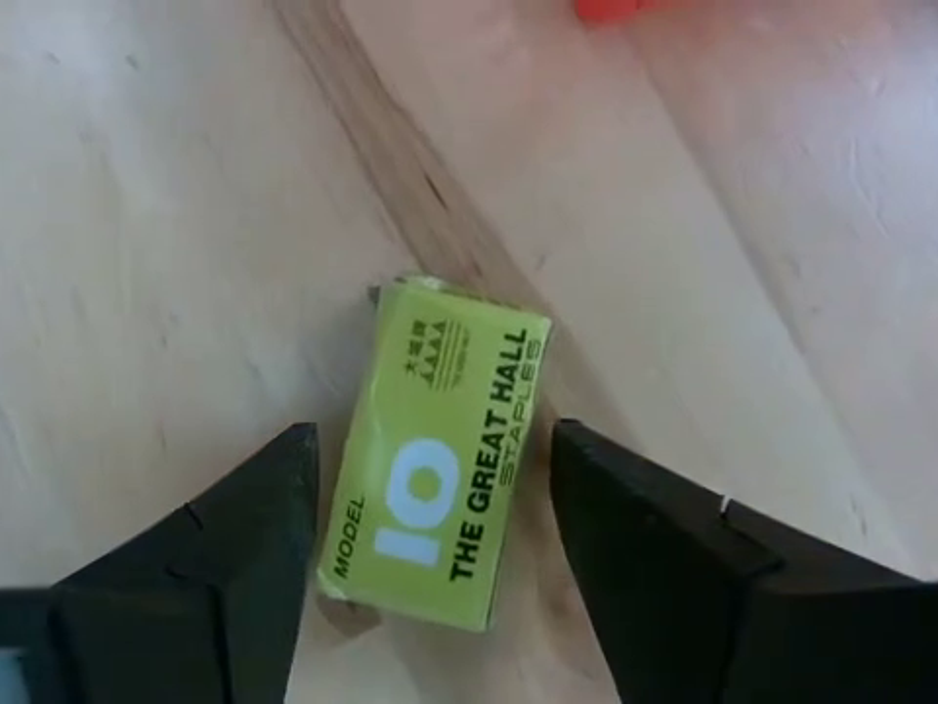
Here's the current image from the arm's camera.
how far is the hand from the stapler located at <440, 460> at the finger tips 6 millimeters
